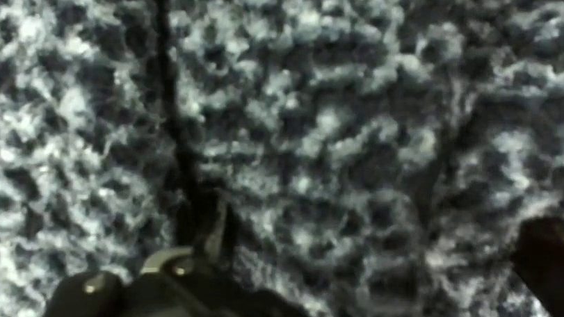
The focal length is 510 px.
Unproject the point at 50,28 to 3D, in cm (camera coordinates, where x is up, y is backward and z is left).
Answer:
(3.2, -12.5, 5.8)

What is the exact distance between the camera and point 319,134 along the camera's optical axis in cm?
11.9

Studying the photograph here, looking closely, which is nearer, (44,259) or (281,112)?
(281,112)

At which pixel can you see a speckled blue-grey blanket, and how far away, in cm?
[307, 80], 11.8 cm

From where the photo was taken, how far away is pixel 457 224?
0.130m

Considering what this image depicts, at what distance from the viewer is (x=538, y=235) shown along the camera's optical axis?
0.456 ft

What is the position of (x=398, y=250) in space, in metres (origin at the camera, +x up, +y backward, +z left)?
(-0.022, -0.123, -0.028)

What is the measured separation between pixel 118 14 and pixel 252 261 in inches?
2.84

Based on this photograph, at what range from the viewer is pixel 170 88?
0.131 meters

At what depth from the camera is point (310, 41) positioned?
0.116 metres

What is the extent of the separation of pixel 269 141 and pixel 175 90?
0.093ft

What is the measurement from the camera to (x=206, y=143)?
13.2 cm

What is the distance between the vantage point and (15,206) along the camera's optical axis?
0.137m

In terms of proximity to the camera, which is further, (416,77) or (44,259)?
(44,259)

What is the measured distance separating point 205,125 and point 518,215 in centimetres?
8.0

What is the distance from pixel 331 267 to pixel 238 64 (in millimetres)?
55

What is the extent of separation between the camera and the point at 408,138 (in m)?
0.116
